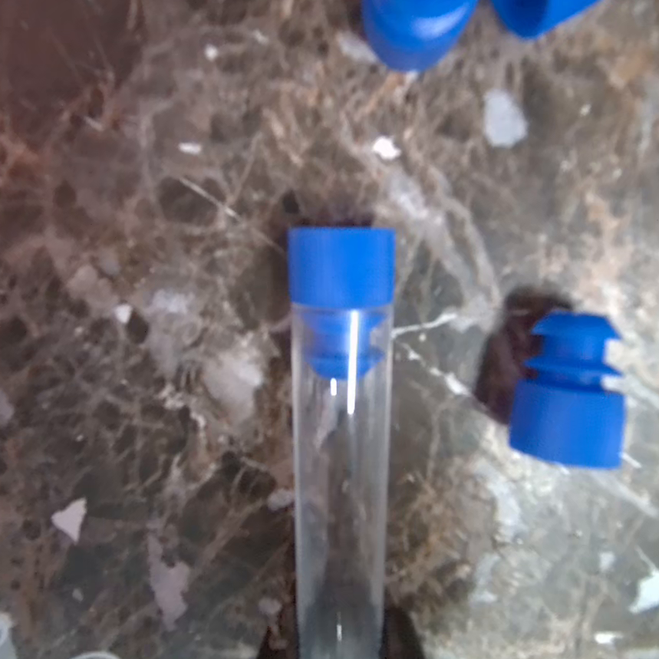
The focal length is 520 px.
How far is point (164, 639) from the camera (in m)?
0.100
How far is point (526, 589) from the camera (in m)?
0.094
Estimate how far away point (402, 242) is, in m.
0.083
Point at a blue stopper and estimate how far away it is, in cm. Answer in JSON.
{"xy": [568, 418], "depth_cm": 7.2}
